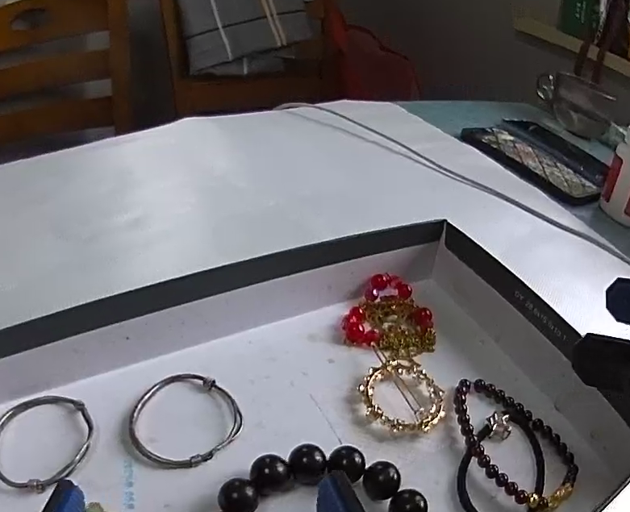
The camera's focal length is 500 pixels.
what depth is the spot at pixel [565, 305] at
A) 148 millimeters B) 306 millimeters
B
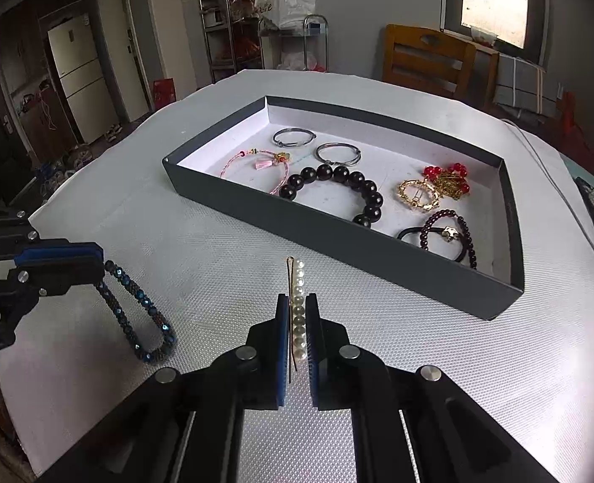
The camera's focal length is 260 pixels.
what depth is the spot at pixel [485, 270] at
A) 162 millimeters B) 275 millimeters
A
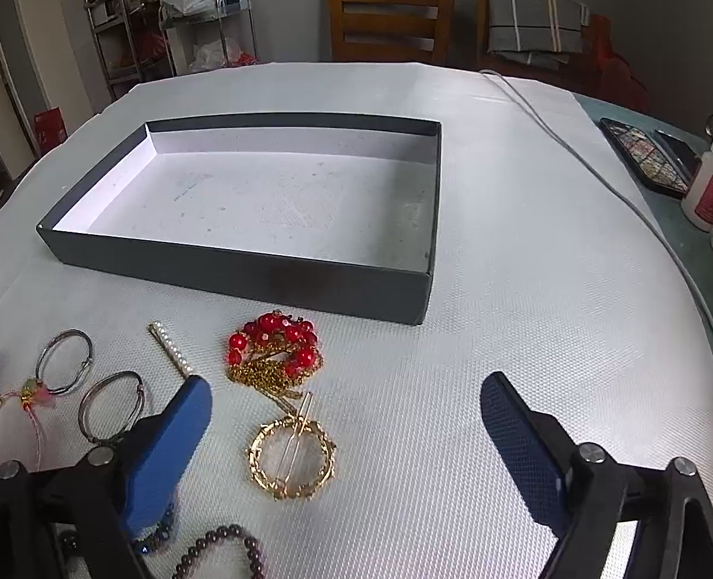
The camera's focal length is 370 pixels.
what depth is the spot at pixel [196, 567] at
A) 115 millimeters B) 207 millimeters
A
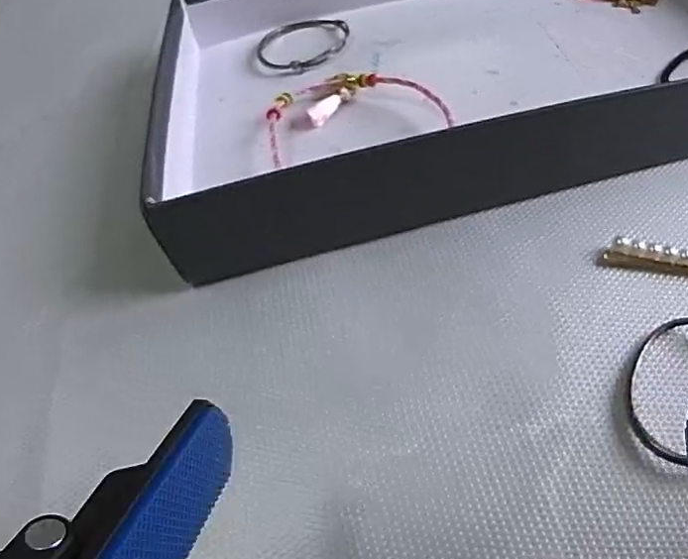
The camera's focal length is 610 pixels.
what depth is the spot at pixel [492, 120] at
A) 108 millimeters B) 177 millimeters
B
